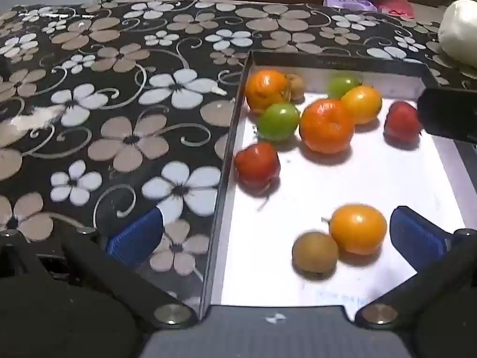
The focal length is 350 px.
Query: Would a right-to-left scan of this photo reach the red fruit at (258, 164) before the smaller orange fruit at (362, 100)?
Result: no
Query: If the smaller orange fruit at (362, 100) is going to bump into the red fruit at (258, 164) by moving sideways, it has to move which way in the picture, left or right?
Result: left
